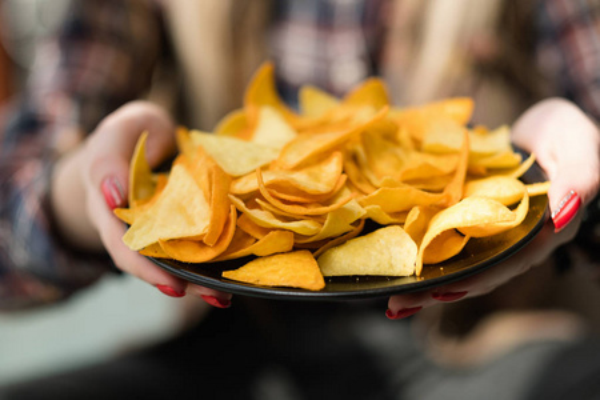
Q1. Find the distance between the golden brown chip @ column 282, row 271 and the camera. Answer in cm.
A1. About 39.6 cm.

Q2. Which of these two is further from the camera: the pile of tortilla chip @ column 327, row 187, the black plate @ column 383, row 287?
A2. The pile of tortilla chip.

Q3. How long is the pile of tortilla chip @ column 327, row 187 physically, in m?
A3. About 0.259 m.

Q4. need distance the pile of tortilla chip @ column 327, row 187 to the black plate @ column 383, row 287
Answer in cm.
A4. About 8.3 cm.

